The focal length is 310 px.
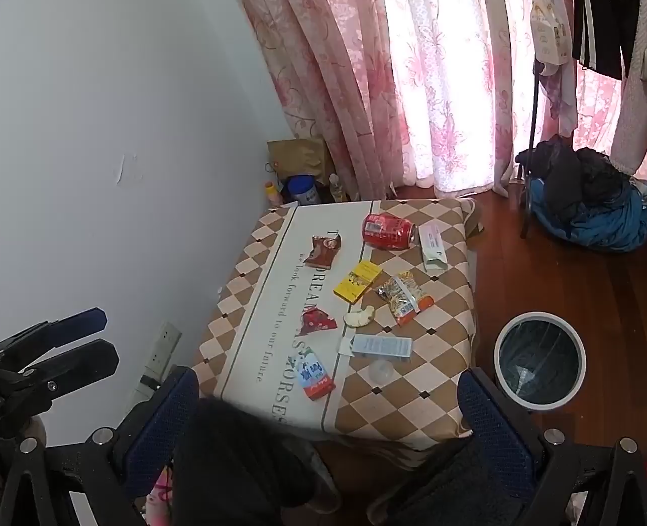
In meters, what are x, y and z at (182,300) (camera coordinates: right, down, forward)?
(-0.500, 0.126, 1.010)

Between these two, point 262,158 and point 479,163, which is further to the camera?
point 262,158

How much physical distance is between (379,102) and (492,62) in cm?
47.0

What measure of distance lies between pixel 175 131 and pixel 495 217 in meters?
1.303

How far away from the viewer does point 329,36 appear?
83.7 centimetres

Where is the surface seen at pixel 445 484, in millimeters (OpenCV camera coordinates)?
(168, 301, 320)

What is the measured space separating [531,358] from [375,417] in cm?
57.1

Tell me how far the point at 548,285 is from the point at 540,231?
273mm

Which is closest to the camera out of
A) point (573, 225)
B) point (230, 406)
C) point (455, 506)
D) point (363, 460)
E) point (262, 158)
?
point (455, 506)

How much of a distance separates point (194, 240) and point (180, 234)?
0.240 ft

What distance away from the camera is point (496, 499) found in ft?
0.843

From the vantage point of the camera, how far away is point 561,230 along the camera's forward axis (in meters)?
0.906

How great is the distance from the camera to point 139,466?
0.063 m

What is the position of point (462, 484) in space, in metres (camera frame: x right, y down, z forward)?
(0.185, 0.292, 0.303)

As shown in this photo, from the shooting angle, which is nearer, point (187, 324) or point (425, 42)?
point (425, 42)

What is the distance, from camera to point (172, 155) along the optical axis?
0.941 meters

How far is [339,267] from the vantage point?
26.68 inches

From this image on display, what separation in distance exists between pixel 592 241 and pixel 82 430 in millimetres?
1829

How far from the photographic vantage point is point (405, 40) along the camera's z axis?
0.861 metres

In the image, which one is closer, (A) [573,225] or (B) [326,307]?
(B) [326,307]

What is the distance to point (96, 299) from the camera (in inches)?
27.71

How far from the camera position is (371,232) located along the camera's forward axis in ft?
2.128

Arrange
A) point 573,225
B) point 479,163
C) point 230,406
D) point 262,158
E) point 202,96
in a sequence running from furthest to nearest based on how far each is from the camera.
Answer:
point 262,158 → point 479,163 → point 202,96 → point 573,225 → point 230,406
